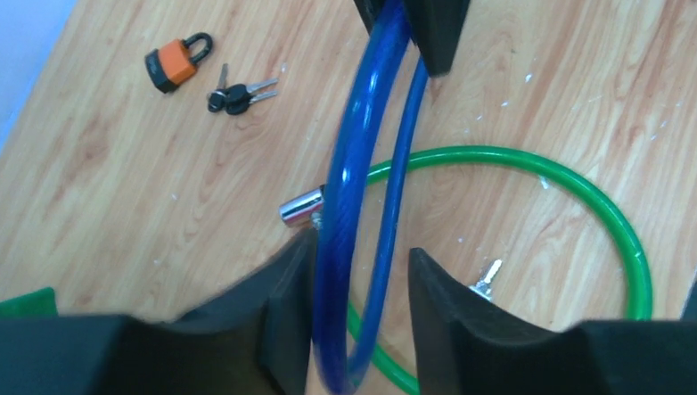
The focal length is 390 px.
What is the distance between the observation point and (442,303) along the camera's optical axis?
3.71 inches

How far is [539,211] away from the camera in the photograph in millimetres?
263

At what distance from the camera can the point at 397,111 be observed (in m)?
0.319

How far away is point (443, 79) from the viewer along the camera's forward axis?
0.311 meters

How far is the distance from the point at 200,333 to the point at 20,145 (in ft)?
1.932

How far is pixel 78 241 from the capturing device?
0.420 metres

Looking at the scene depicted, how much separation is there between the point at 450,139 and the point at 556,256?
11.4 cm

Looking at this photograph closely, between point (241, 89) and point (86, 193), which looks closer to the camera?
point (241, 89)

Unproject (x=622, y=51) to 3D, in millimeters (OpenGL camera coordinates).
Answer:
(197, 105, -266)

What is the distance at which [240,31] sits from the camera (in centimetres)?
40.3

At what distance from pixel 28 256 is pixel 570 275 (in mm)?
542

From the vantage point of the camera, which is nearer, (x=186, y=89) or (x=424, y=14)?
(x=424, y=14)

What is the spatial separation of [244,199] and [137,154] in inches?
5.91

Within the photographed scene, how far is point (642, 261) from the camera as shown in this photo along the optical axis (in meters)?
0.226

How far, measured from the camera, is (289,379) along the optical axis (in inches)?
4.05

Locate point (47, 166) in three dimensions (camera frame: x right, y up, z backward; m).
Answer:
(-0.353, 0.037, -0.465)

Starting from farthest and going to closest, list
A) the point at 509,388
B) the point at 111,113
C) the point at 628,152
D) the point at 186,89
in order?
the point at 111,113, the point at 186,89, the point at 628,152, the point at 509,388

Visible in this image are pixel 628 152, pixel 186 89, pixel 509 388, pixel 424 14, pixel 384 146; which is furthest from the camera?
pixel 186 89

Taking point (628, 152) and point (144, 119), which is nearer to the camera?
point (628, 152)

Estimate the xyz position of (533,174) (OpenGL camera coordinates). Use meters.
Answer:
(0.133, 0.017, -0.270)

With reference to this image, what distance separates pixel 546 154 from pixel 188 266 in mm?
319

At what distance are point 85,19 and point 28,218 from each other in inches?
10.08

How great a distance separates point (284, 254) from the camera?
0.131 metres
